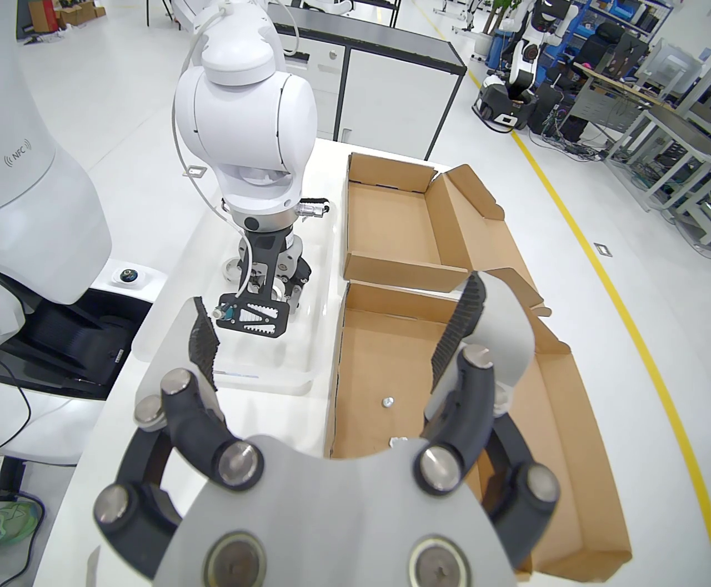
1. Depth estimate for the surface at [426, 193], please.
Around 66.4cm
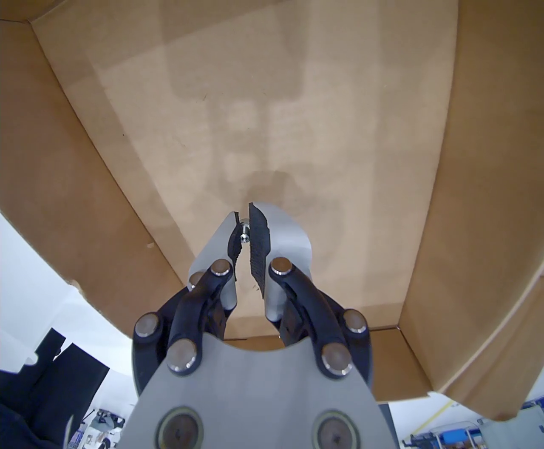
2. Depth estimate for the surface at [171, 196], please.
Around 14.2cm
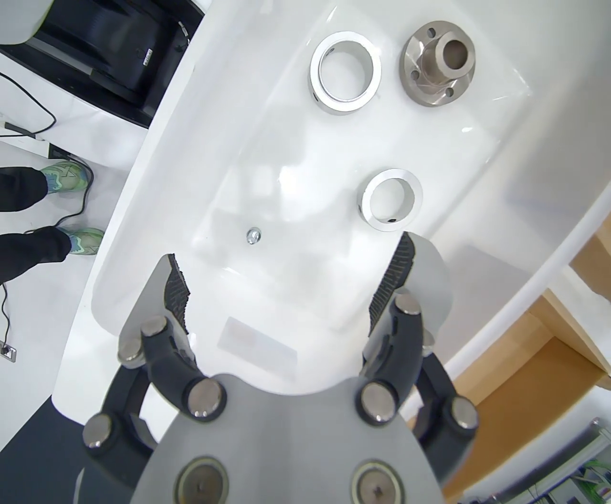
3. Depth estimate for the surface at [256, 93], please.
Around 16.2cm
